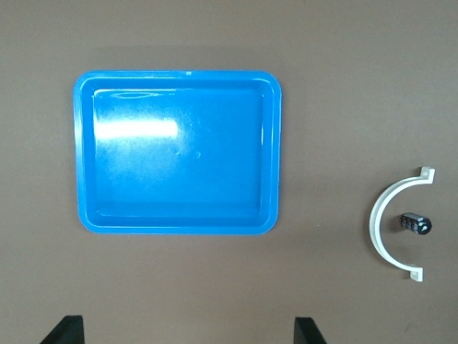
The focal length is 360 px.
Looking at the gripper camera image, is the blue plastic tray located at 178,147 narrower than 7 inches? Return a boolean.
false
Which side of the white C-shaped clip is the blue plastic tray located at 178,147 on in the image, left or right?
left
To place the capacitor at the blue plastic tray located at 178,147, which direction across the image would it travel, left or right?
left
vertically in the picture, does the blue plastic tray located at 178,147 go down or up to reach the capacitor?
down
